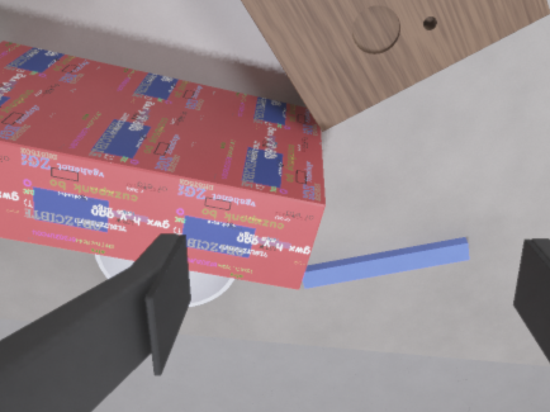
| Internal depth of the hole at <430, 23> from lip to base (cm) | 0.9 |
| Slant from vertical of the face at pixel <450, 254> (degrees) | 90 |
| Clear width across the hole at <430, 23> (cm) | 0.7 |
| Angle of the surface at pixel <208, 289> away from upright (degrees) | 30 |
